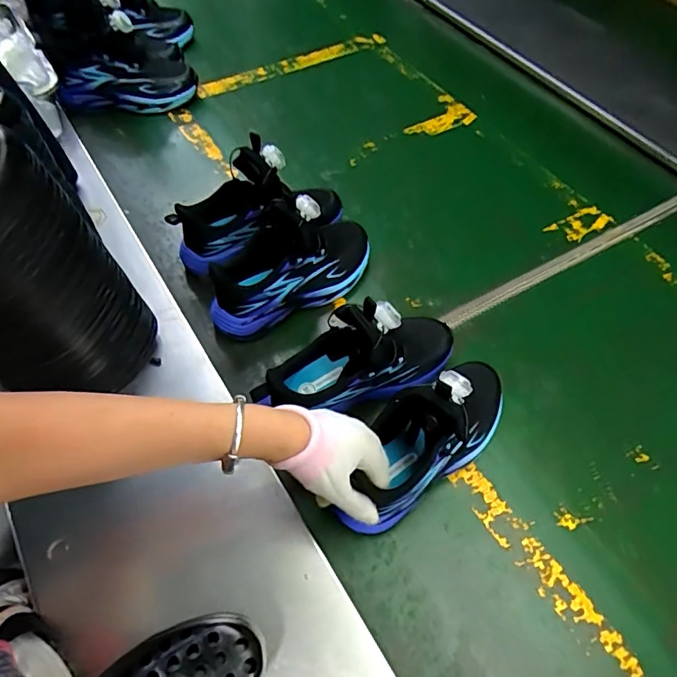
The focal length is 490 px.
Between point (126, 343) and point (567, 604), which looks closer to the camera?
point (567, 604)

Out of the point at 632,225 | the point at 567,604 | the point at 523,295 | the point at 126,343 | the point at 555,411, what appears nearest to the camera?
the point at 567,604

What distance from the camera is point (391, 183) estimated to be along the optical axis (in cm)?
80.7

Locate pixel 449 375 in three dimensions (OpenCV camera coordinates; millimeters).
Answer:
(97, 34, 428)

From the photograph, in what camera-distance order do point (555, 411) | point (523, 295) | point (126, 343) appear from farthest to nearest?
point (523, 295), point (555, 411), point (126, 343)

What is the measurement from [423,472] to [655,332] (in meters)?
0.392

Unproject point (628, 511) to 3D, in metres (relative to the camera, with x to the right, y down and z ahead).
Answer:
(0.295, 0.177, 0.486)

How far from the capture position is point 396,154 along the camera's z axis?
0.821 metres

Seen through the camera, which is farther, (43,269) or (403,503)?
(403,503)

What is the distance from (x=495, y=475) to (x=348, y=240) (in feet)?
1.117

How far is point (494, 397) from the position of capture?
20.86 inches

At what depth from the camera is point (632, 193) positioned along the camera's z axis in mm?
799

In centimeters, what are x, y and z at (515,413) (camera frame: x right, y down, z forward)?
(20.0, 8.6, 54.6)

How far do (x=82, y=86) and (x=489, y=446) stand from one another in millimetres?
806

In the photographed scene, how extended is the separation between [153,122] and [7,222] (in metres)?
0.570

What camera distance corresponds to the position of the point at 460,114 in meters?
0.868

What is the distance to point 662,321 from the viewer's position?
2.063 feet

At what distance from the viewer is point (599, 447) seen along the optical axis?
530 millimetres

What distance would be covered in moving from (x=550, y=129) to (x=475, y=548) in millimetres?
638

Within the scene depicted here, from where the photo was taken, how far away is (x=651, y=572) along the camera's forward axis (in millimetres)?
451

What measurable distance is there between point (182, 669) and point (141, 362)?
32.1cm

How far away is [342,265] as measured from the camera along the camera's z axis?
632 millimetres

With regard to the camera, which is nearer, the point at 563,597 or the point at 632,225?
the point at 563,597
